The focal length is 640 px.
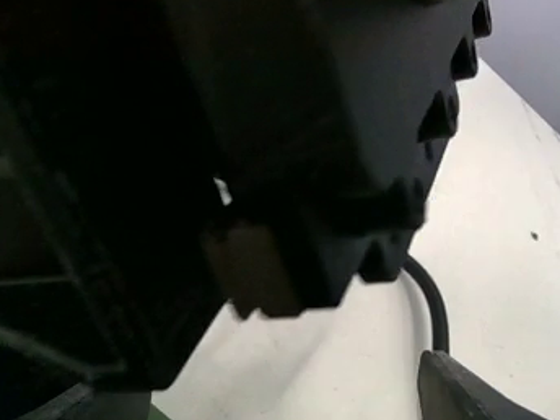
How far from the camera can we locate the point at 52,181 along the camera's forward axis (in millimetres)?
49

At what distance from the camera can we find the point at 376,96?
45mm

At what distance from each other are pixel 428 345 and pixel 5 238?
0.721 feet

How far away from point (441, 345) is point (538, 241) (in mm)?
155

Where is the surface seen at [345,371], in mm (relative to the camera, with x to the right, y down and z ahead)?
(25, 61, 234)

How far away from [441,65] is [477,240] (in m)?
0.29

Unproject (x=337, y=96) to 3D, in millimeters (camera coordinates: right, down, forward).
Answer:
(4, -7, 40)

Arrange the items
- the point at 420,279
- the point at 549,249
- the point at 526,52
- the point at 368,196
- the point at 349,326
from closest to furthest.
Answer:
the point at 368,196
the point at 349,326
the point at 420,279
the point at 549,249
the point at 526,52

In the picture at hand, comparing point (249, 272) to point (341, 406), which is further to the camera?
point (341, 406)

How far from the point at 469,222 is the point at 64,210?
1.063ft

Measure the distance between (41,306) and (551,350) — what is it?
300 mm

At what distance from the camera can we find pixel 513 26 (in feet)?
1.79

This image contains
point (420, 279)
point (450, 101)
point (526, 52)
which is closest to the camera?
point (450, 101)

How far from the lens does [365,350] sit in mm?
246

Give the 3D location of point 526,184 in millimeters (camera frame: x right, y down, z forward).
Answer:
(166, -17, 419)

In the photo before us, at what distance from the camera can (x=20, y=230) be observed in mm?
76

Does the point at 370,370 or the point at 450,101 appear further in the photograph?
the point at 370,370

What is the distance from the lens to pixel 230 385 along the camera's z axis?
0.20 metres

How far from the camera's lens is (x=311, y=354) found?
23.0 centimetres

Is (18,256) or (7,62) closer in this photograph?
(7,62)

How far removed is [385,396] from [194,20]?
0.712 ft

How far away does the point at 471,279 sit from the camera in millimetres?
316

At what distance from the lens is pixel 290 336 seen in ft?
0.75
